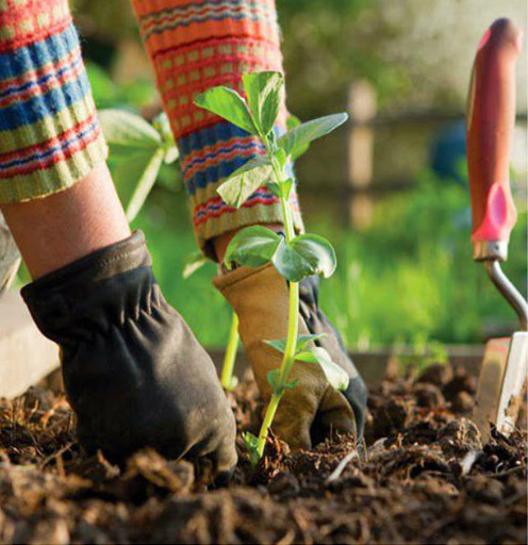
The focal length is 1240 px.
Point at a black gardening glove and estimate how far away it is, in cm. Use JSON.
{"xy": [131, 360], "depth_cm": 73.1}
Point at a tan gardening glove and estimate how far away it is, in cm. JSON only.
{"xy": [313, 386], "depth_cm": 84.4}
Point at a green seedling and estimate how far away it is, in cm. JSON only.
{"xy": [268, 241], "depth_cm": 75.2}
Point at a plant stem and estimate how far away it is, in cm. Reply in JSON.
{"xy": [291, 323], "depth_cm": 77.7}
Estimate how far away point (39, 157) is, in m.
0.728
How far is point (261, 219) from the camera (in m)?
0.872
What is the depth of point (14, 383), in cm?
106.3
